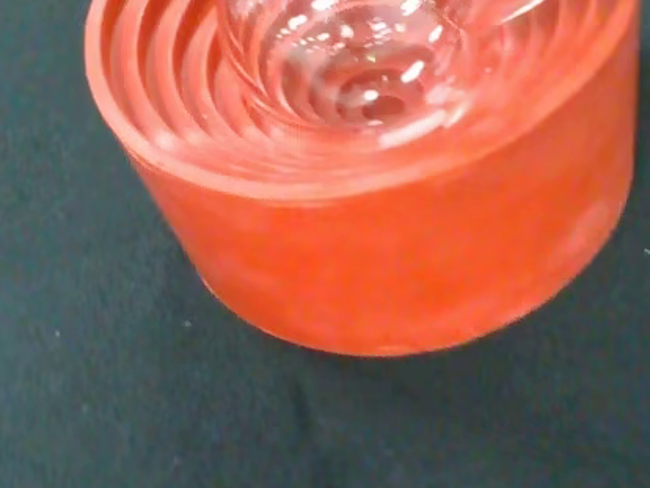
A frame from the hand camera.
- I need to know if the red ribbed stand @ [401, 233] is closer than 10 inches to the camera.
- Yes
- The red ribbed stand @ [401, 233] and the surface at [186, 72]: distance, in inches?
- 2.2 inches
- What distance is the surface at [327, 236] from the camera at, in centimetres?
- 13.6 centimetres
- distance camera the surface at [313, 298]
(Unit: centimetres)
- 15.2 centimetres
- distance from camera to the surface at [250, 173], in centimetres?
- 13.9 centimetres
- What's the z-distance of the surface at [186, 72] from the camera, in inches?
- 6.6 inches
